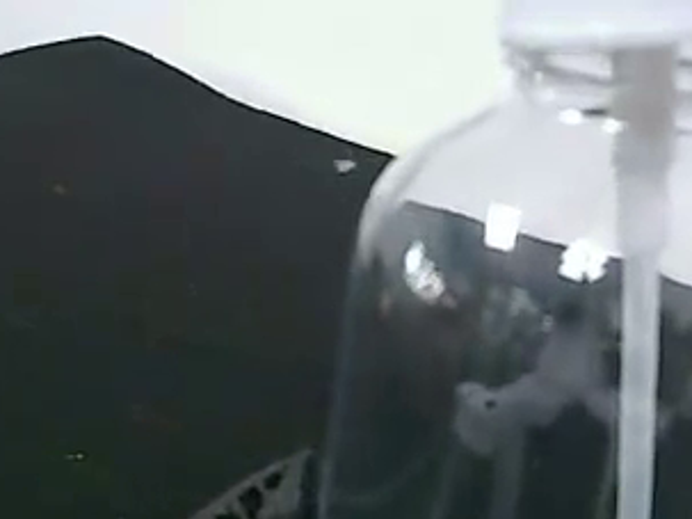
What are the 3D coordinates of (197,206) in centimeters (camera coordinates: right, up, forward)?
(-4.4, 1.5, 31.3)

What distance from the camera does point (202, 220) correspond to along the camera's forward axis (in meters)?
0.305

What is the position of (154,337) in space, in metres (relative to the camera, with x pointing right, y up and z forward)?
(-0.044, -0.018, 0.241)

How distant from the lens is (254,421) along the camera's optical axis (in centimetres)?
21.4

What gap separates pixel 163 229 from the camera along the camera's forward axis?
0.296 meters

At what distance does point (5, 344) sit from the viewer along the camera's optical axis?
23.2 cm

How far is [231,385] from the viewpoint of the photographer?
226mm

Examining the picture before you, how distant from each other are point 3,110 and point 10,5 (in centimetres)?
20.2

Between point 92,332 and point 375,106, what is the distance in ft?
0.709

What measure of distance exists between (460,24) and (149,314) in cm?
20.1

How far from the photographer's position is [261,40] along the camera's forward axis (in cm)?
45.7

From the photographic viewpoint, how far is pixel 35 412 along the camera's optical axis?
8.24 inches

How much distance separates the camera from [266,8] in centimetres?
45.1

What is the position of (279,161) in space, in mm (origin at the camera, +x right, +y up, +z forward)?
(-23, 34, 359)

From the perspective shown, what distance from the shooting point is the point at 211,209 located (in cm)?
31.5
